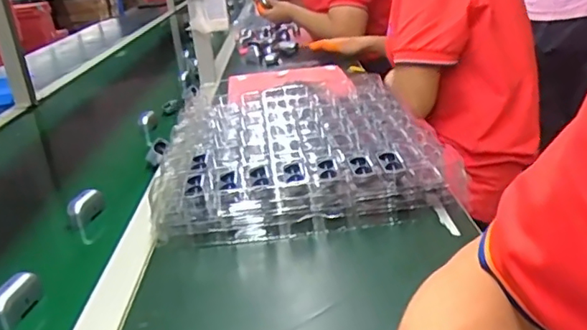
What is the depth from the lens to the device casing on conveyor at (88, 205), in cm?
69.2
